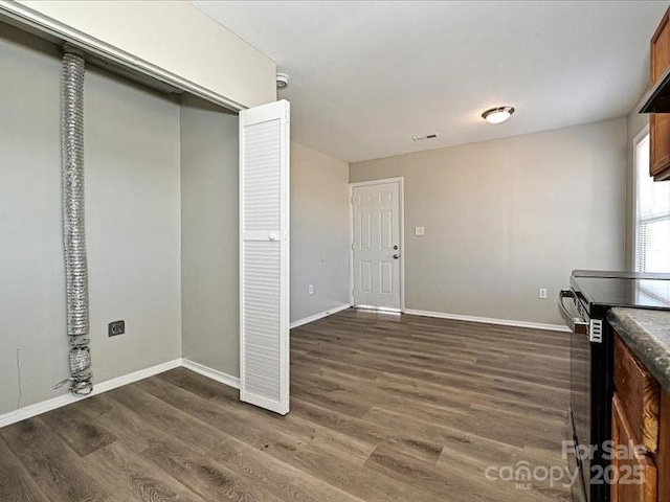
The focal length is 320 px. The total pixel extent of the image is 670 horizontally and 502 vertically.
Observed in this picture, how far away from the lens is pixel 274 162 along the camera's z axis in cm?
207

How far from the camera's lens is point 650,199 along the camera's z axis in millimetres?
2941

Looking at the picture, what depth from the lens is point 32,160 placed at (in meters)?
2.08

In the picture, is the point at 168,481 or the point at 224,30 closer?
the point at 168,481

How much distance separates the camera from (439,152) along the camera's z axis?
4621 millimetres

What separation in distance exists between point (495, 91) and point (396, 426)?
9.45 feet

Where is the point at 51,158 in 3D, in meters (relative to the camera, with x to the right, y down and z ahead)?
(-1.93, -0.63, 2.15)

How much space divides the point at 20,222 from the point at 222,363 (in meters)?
1.66

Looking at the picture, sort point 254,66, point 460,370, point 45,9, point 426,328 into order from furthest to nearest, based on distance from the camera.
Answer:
point 426,328 > point 460,370 > point 254,66 > point 45,9

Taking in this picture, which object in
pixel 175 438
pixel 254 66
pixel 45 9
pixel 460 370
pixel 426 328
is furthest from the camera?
pixel 426 328

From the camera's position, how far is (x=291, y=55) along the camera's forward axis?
2311 millimetres

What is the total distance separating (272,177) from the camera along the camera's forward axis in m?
2.09

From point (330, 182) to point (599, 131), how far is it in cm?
342

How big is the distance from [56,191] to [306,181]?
285 centimetres

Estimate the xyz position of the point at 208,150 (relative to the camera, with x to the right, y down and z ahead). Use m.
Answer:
(-1.07, -0.86, 2.69)

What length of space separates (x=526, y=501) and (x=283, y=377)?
1405 mm

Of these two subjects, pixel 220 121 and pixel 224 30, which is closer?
pixel 224 30

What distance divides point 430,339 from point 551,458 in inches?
78.2

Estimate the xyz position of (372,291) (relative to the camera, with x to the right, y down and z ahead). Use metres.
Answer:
(0.62, 0.67, 5.26)

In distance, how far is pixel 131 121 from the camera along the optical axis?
2.59 metres

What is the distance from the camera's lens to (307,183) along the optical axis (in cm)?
454

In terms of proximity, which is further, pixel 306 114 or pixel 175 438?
pixel 306 114

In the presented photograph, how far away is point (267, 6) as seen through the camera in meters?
1.83
